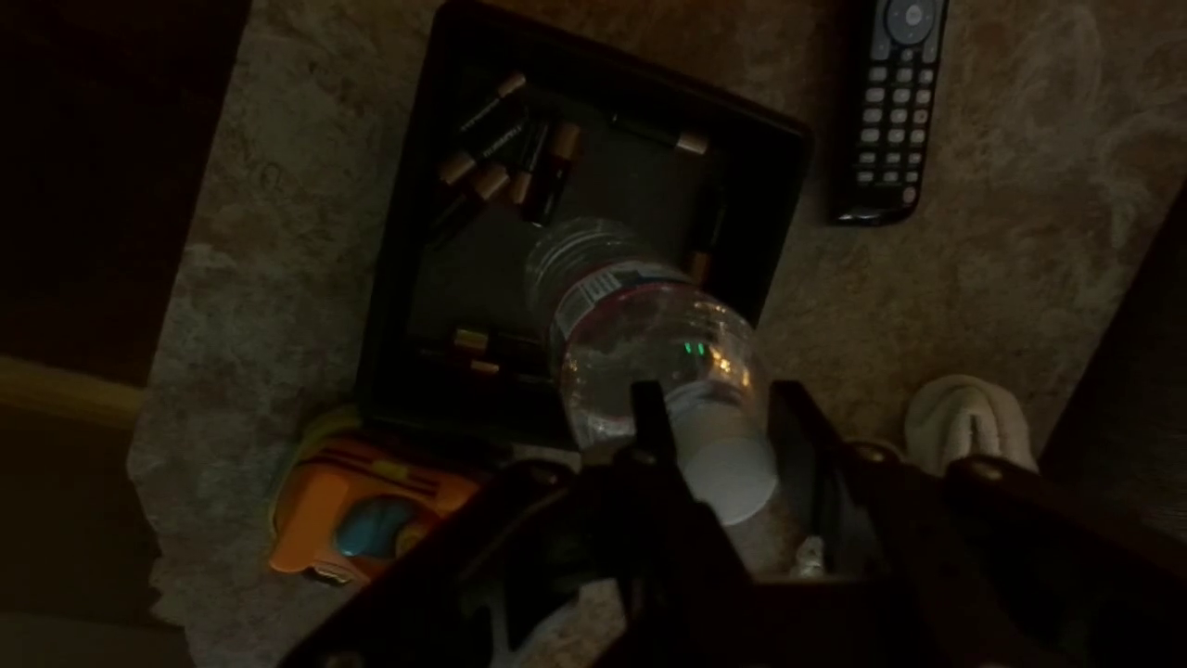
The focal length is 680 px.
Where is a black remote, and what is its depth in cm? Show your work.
Location: (896, 58)
Edge pixels: (846, 105), (930, 117)
Span in pixels = √((930 − 846)² + (117 − 105)²) = 85 px
Actual span ≈ 4.3 cm
Distance from the camera = focal length × actual span / span in pixels = 680 × 4.3 / 85 = 34.4 cm
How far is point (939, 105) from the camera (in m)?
0.369
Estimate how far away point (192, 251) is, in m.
0.294
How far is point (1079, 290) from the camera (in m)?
0.431
